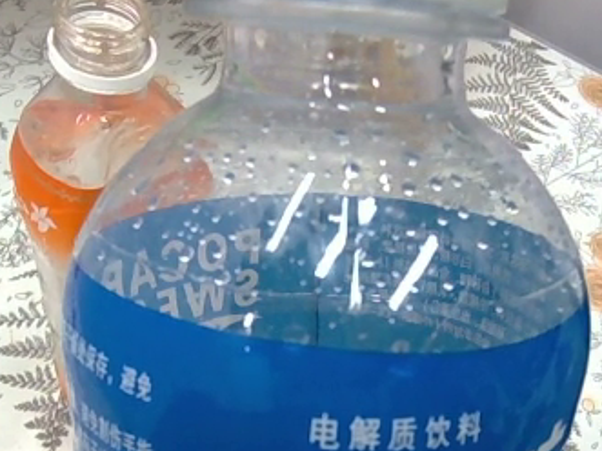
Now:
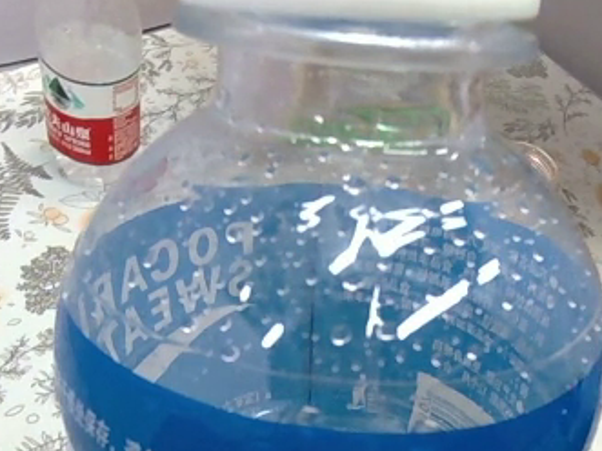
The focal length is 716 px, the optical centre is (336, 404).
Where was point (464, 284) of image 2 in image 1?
moved
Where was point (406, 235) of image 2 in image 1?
moved
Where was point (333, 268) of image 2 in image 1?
moved
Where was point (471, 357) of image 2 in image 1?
moved
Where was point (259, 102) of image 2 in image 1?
moved
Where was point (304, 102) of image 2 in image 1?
moved
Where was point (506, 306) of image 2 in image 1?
moved
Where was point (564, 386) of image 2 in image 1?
moved
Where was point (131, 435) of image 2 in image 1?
moved
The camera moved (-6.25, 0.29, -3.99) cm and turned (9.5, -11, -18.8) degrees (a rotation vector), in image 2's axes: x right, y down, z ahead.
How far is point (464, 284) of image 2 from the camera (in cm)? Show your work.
In image 1: it moved, so can't triangulate
Depth by eye ≈ 6.6 cm
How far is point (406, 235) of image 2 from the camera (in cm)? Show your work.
In image 1: it moved, so can't triangulate
Depth by eye ≈ 6.5 cm
